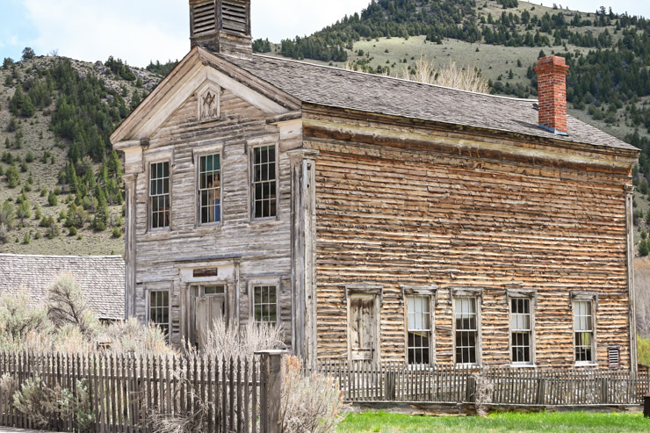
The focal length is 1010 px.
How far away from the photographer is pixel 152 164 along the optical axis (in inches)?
1021

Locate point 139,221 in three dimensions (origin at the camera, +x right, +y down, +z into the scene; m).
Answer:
(-4.82, 0.14, 26.08)

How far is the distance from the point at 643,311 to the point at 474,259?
35813 millimetres

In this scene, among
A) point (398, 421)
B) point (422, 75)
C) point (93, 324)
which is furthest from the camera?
point (422, 75)

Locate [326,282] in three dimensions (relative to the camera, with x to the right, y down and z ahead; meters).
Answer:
(0.03, 1.46, 22.30)

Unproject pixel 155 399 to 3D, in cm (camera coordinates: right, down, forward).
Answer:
(-251, 271, 1491)

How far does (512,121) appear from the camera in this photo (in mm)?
27688

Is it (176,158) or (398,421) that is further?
(176,158)

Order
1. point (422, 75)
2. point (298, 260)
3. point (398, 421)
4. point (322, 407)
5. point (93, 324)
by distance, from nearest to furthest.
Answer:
point (322, 407) < point (398, 421) < point (298, 260) < point (93, 324) < point (422, 75)

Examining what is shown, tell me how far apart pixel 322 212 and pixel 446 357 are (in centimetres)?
503

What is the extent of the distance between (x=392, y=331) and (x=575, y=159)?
821cm

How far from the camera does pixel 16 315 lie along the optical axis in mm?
23875

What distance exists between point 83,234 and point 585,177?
54.5m

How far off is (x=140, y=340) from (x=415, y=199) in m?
7.34

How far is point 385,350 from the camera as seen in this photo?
23.2 meters

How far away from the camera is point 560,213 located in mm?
27500

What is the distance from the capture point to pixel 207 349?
17.2 meters

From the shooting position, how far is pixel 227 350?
17.2m

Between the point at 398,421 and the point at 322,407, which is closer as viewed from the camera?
the point at 322,407

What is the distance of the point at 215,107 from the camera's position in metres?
24.4

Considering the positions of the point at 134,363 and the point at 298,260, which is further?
the point at 298,260

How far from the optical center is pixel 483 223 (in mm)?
25688

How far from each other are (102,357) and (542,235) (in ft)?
47.8
